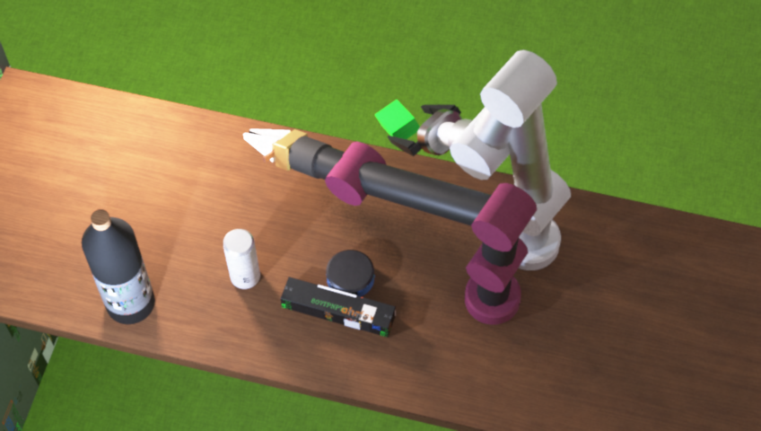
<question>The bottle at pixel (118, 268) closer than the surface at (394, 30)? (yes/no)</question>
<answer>yes</answer>
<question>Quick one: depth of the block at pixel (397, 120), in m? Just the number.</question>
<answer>2.71</answer>
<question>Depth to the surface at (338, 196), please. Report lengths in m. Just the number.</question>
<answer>2.60</answer>
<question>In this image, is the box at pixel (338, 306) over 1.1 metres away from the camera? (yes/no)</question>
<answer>yes</answer>
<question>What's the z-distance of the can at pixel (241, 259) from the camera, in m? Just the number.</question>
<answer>2.59</answer>
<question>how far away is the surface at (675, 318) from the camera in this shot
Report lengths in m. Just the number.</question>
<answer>2.66</answer>
